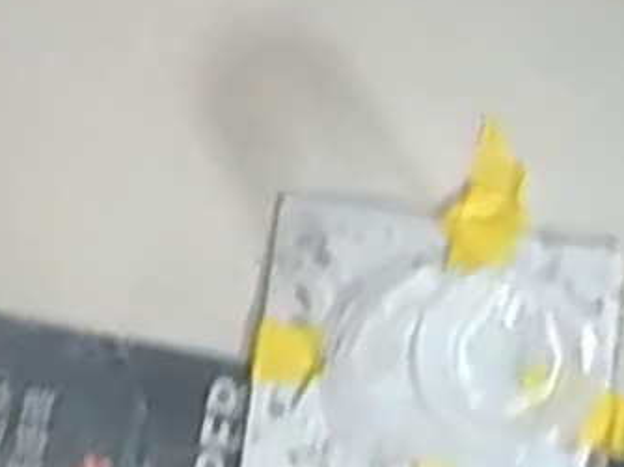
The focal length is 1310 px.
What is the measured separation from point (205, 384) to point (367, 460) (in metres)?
0.04

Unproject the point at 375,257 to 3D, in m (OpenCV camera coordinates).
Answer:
(0.016, 0.006, 0.347)

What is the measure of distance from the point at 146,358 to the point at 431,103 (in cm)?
10.3

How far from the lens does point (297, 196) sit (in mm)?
348

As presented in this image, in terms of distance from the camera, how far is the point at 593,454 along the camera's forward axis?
344 millimetres

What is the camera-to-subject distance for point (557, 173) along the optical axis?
1.171 feet

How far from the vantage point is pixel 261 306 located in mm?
343

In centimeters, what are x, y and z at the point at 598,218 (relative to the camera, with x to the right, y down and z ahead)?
(7.5, -0.4, 35.6)

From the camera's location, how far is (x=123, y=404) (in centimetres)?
33.3

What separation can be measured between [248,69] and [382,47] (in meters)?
0.04

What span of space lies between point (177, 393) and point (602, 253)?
0.12m

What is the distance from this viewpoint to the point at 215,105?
0.36m

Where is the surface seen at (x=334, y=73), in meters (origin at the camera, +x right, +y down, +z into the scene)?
(0.006, -0.044, 0.357)

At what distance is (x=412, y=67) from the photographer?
0.36m

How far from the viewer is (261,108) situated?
0.36m

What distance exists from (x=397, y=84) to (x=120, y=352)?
0.10m

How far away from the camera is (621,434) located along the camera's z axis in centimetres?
34.5
